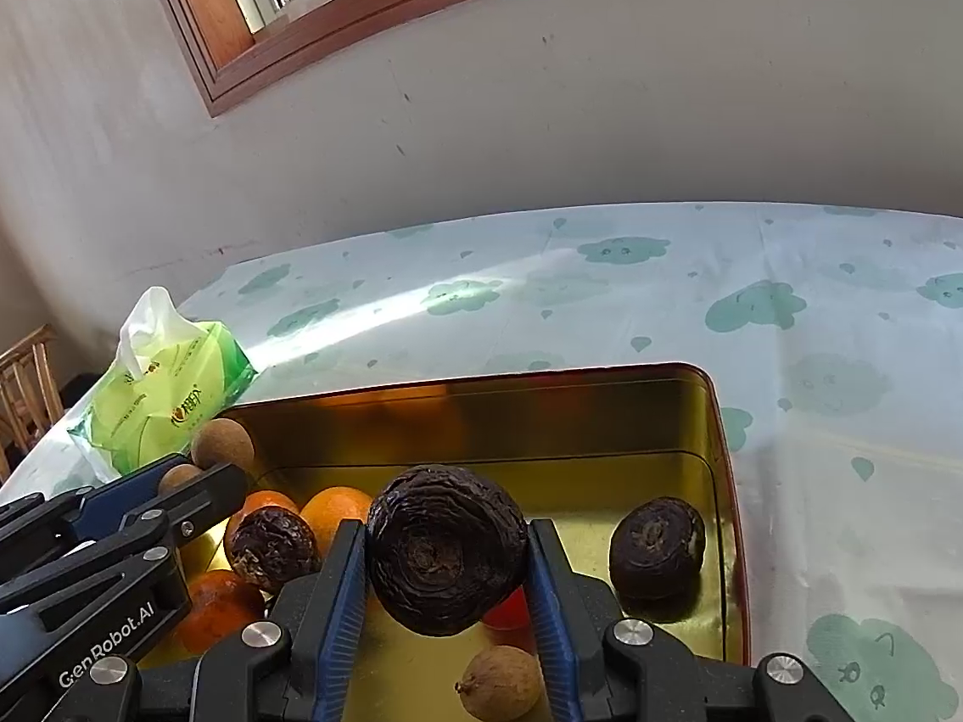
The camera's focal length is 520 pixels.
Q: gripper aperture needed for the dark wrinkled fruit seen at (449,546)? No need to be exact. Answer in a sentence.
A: Side to side, the width of the dark wrinkled fruit seen at (449,546) is about 4 cm.
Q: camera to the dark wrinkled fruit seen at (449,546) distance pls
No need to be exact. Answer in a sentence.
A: Relative to the camera, the dark wrinkled fruit seen at (449,546) sits at a depth of 11 cm.
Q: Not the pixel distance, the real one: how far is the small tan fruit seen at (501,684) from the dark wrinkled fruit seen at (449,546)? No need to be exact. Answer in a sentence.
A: The small tan fruit seen at (501,684) and the dark wrinkled fruit seen at (449,546) sit about 6 cm from each other.
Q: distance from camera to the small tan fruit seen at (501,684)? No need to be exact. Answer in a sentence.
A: The small tan fruit seen at (501,684) appears at a camera distance of 14 cm.
